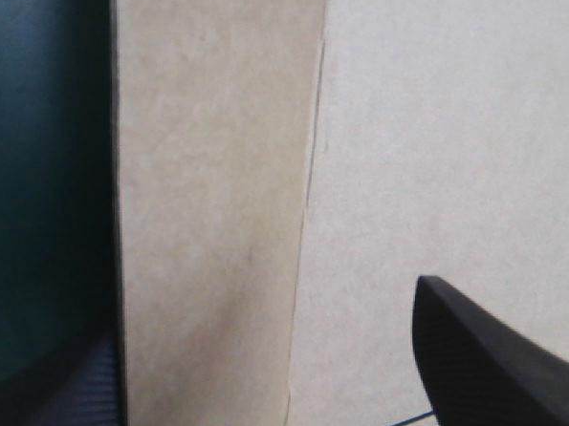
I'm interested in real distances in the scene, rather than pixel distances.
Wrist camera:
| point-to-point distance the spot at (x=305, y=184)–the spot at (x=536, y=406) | 12 centimeters |
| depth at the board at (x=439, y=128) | 21 centimeters |
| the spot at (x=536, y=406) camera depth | 7 centimeters |
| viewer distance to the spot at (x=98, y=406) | 9 centimeters |
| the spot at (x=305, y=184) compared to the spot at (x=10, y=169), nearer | The spot at (x=10, y=169) |
